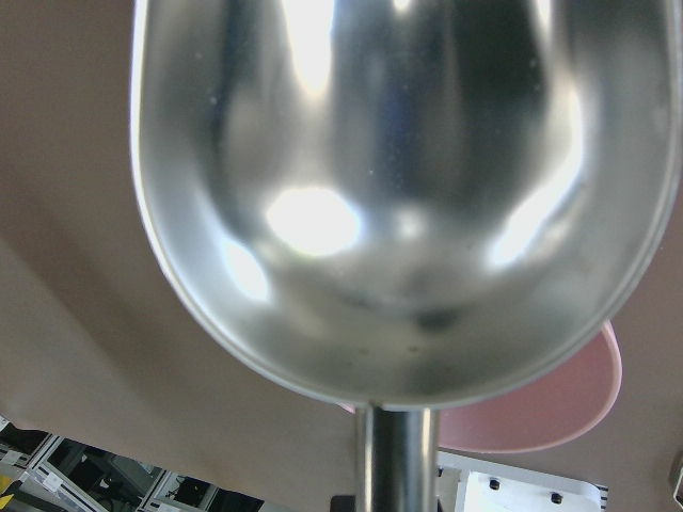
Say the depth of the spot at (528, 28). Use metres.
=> 0.11
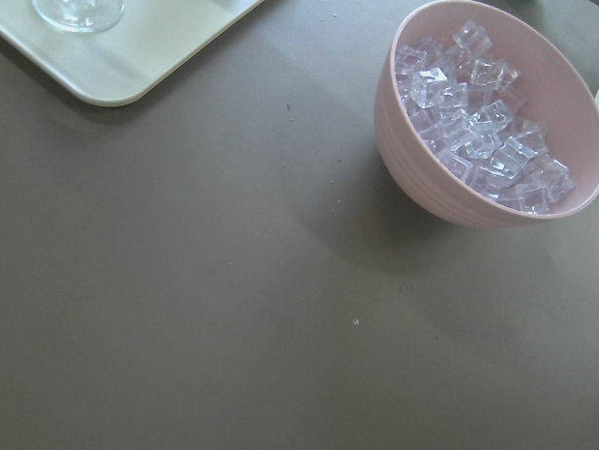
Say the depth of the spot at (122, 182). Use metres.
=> 0.33
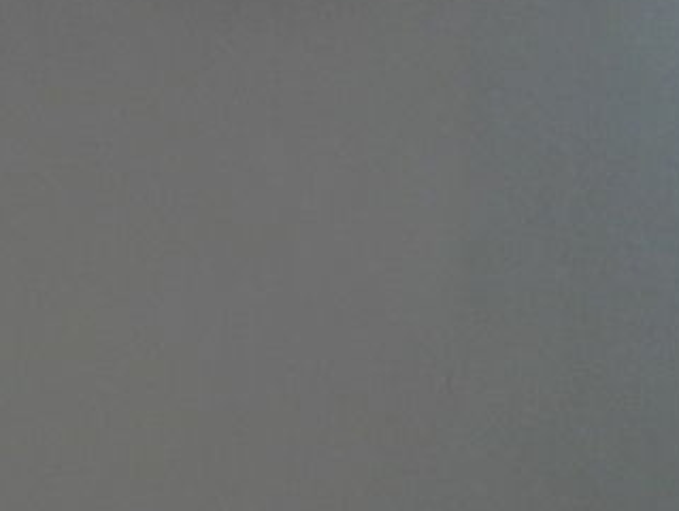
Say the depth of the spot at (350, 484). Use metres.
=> 0.33
